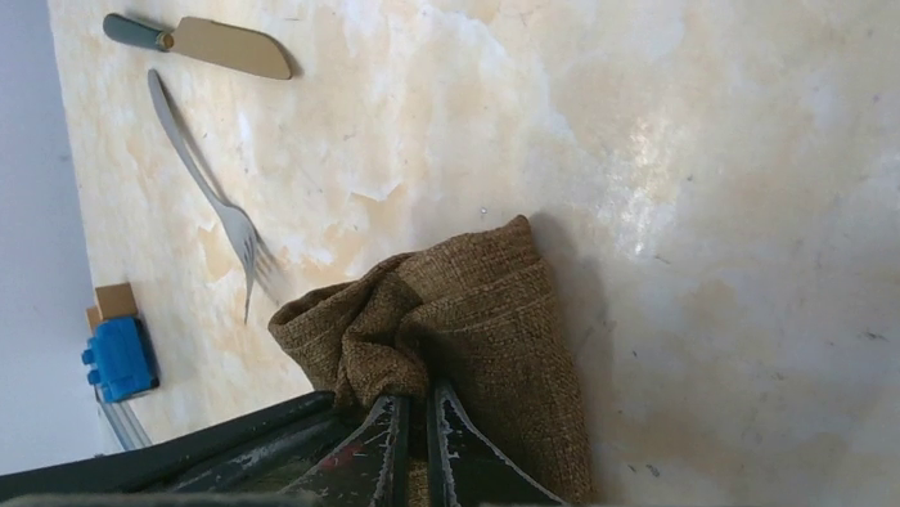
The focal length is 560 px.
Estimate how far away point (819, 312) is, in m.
0.088
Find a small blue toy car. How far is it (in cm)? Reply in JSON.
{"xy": [117, 354], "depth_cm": 40.3}
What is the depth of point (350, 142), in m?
0.174
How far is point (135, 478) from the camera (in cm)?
11.0
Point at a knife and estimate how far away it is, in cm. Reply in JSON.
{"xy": [219, 44], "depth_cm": 22.1}
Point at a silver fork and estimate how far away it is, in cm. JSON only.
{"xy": [257, 260], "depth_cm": 24.4}
